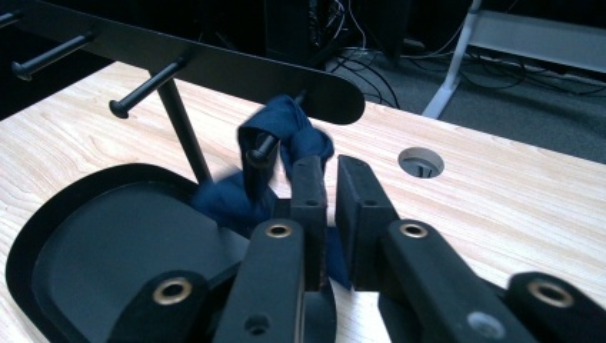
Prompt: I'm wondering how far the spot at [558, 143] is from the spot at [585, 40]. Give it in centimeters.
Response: roughly 38.8cm

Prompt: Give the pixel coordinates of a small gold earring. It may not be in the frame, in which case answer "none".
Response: none

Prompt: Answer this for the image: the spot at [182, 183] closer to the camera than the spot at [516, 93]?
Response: yes

